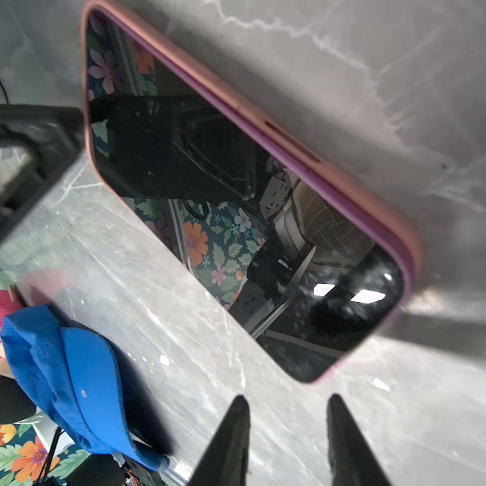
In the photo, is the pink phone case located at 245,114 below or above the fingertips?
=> above
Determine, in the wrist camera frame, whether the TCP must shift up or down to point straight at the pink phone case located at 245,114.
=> up
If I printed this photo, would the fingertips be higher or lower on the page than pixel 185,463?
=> higher
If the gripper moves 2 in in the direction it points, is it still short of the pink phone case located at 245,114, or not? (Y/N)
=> N
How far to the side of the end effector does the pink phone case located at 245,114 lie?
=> left 0.4 in
